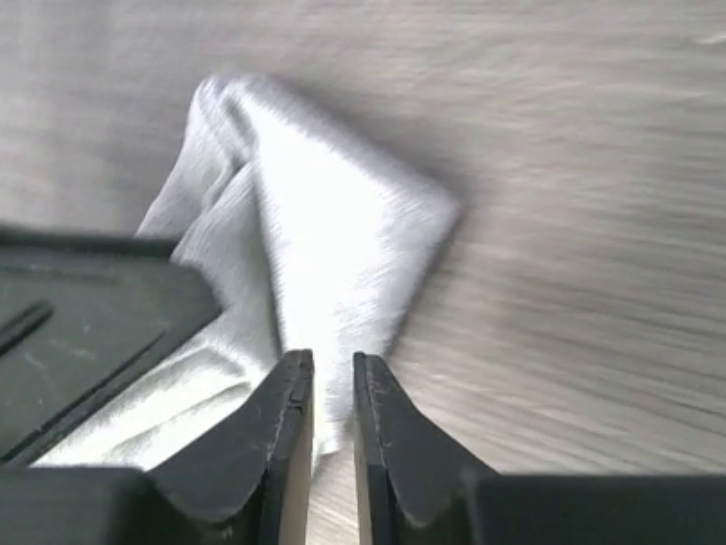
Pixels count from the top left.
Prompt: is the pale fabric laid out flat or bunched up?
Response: folded and a bit rumpled

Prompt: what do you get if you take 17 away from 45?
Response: 45 minus 17 is 28.

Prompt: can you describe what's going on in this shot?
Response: a pale grey or white piece of fabric lies folded on a greyish surface with a streaky, wood-like grain. two dark gripper fingers point in from the bottom, and a dark hard-edged object reaches over the fabric from the left. the picture is a little blurry, and the fabric looks very bright in places.

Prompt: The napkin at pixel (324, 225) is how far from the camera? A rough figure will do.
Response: 0.20 m

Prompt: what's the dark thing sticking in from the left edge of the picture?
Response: it's a dark grey, hard-looking piece with a blunt angled end, maybe part of another gripper or tool.

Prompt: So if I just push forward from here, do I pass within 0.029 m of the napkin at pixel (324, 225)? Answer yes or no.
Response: Yes

